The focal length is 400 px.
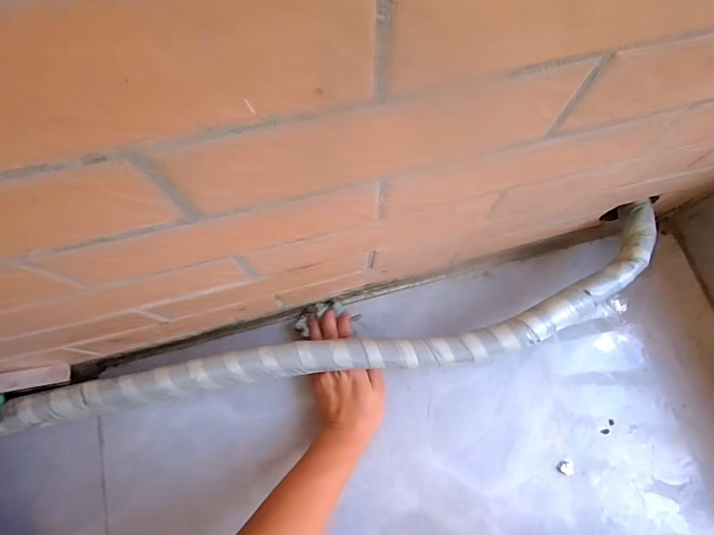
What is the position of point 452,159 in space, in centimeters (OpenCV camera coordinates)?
(5.5, -6.2, 22.7)

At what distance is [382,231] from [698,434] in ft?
1.550

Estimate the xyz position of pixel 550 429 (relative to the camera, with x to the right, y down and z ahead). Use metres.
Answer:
(0.229, 0.192, 0.465)

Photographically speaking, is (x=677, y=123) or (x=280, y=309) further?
(x=280, y=309)

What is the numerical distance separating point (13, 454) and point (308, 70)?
0.556 metres

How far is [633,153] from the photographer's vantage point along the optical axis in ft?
0.965

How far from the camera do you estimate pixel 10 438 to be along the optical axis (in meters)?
0.458

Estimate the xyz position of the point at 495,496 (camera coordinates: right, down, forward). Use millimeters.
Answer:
(158, 260, 448)

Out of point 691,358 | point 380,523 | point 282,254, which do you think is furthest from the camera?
point 691,358

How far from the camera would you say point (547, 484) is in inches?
17.74

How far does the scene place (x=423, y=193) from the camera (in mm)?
264

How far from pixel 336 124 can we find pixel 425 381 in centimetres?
38.0

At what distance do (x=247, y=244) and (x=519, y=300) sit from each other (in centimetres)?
36.2

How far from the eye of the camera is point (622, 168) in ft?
1.075

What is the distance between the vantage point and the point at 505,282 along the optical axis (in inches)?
20.07

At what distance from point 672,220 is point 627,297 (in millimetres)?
134

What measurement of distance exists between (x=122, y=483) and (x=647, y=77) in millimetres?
591

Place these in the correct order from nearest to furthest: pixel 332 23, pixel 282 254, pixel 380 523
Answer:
1. pixel 332 23
2. pixel 282 254
3. pixel 380 523

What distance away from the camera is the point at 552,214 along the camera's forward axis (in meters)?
0.410

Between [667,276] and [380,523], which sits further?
[667,276]

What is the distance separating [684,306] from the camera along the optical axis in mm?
506

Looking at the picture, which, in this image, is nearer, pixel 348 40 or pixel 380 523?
pixel 348 40

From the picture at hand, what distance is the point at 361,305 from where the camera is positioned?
0.520 m
